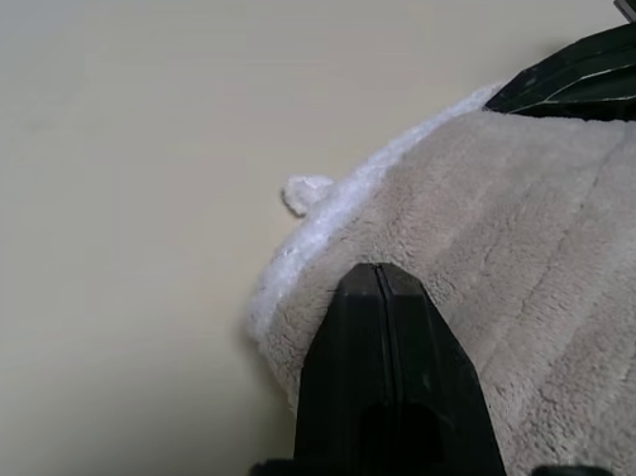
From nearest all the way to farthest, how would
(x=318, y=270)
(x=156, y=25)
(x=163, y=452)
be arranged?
(x=163, y=452) < (x=318, y=270) < (x=156, y=25)

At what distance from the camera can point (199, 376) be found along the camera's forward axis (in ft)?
0.388

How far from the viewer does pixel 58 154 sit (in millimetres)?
169

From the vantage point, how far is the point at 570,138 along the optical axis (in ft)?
0.515

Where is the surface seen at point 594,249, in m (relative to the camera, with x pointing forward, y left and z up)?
(0.160, -0.091, -0.004)

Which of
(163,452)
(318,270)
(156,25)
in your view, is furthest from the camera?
(156,25)

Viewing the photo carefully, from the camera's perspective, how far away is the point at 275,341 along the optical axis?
0.412 ft

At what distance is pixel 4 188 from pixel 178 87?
7.2 centimetres

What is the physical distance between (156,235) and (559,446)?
0.400 feet

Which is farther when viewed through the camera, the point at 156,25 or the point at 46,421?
the point at 156,25

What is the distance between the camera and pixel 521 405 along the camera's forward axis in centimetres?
12.9

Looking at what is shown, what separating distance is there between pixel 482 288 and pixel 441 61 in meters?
0.105

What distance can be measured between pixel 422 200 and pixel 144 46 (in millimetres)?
135

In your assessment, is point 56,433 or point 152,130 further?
point 152,130

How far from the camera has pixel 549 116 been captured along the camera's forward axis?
0.167 meters

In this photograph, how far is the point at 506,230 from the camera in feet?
0.560

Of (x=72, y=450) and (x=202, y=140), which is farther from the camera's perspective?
(x=202, y=140)

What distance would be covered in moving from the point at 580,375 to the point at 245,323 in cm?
9.1

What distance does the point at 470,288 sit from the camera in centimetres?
15.6

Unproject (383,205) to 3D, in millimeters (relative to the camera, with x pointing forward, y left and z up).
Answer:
(181, -24, 12)

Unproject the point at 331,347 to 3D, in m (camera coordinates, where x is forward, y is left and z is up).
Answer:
(0.122, -0.003, -0.027)

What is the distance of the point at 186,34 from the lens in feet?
0.717
